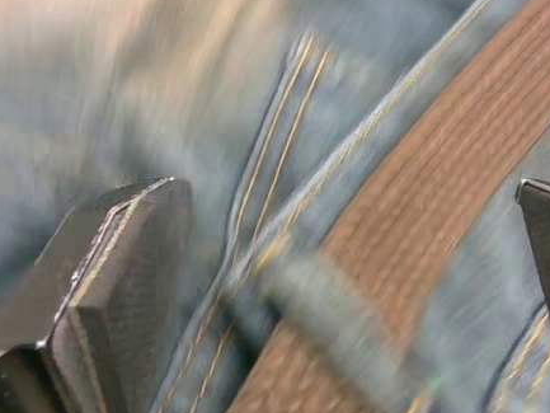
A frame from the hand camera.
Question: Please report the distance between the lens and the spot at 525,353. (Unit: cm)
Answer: 12.3 cm

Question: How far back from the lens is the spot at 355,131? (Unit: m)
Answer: 0.143 m

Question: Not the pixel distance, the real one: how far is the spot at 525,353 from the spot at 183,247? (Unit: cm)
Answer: 8.9 cm

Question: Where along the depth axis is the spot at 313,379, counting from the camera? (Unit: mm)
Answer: 108 mm

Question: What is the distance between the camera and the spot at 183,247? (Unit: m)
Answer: 0.117 m

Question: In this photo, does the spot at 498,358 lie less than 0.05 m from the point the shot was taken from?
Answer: nope

